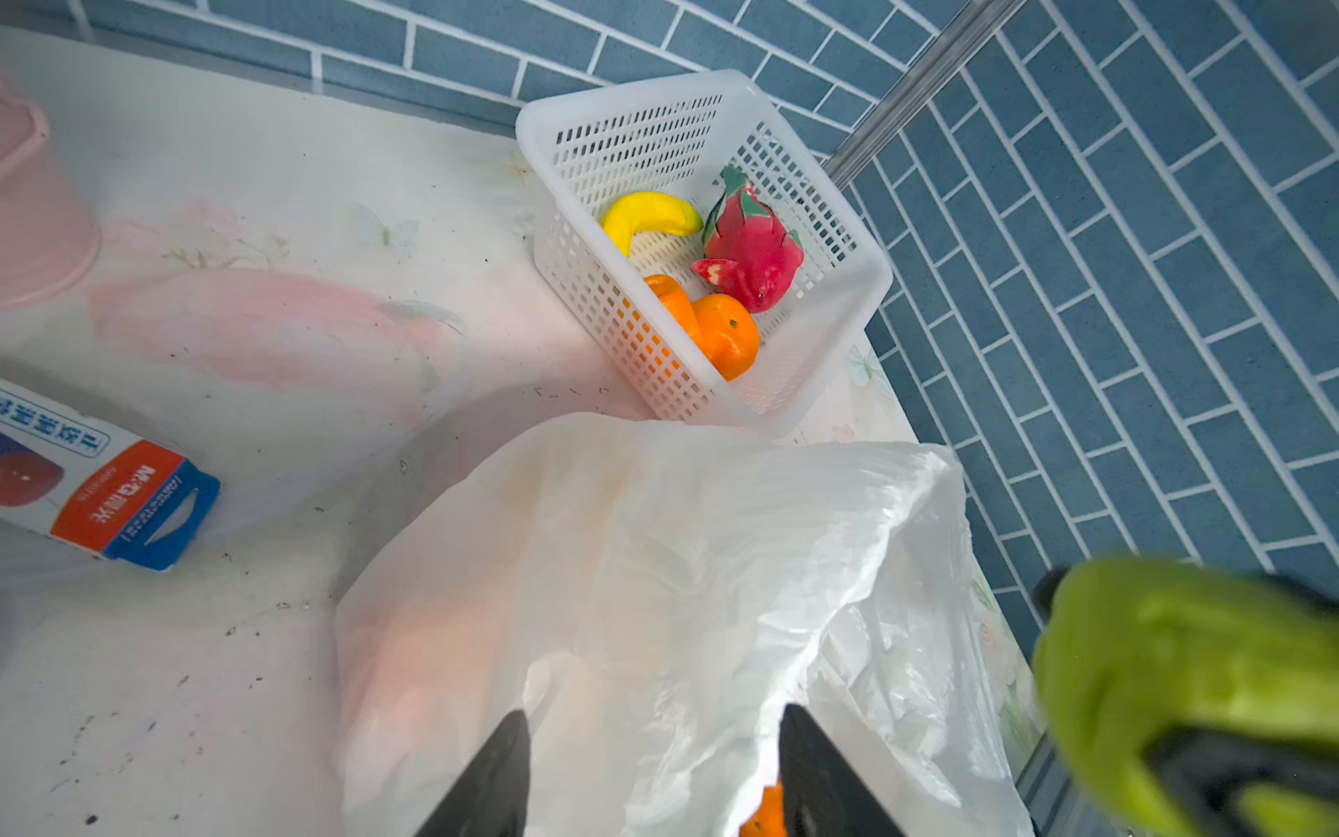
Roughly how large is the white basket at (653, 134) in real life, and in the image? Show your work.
True size ≈ 26.7 cm
Edge pixels: (580, 92), (819, 393)
Size in pixels = √((819 − 580)² + (393 − 92)²) = 384 px
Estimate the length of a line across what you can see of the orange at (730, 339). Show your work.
True size ≈ 7.0 cm
Edge pixels: (703, 298), (749, 368)
Size in pixels = √((749 − 703)² + (368 − 298)²) = 84 px
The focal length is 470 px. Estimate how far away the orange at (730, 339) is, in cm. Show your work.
Distance from the camera = focal length × true size ÷ size in pixels = 470 × 7.0 ÷ 84 = 39.2 cm
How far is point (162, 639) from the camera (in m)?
0.210
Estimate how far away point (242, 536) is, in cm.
23.7
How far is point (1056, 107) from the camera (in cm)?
50.7
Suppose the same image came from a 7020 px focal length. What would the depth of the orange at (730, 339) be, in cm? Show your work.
Distance from the camera = focal length × true size ÷ size in pixels = 7020 × 7.0 ÷ 84 = 585.0 cm
